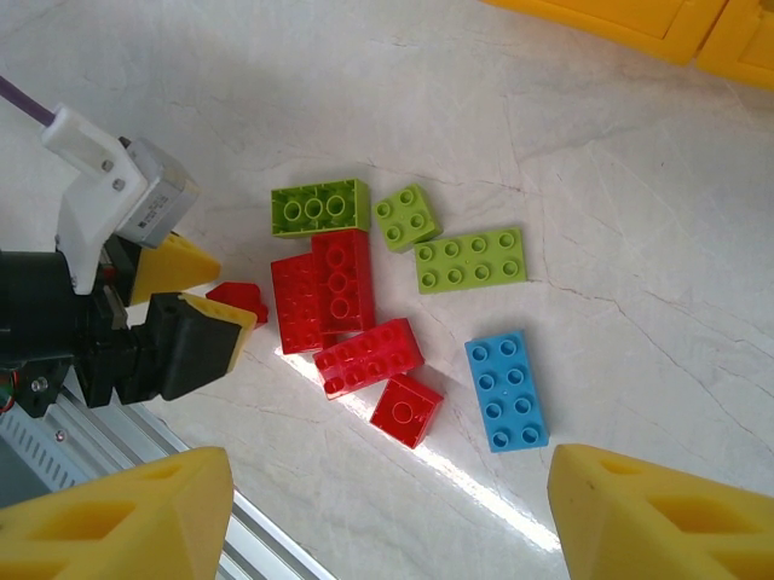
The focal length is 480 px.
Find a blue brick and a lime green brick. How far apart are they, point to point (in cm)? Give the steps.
Blue brick: pixel (498, 361), depth ~ 26.3 cm
Lime green brick: pixel (406, 220), depth ~ 28.5 cm
Difference in the image plane ~ 9.6 cm
Depth difference = 28.5 - 26.3 = 2.2 cm
Distance = sqrt(difference in the image plane**2 + depth difference**2) = sqrt(9.6**2 + 2.2**2) = 9.8 cm
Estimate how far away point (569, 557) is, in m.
0.086
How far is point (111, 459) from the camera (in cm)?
40.0
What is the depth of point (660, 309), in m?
0.251
